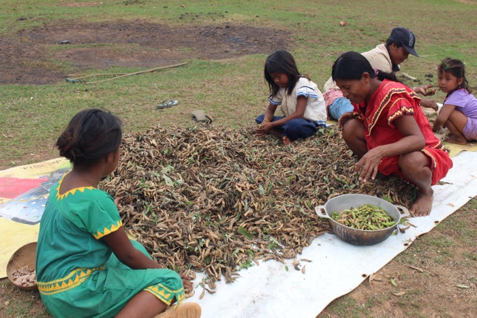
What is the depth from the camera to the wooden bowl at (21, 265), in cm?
288.5
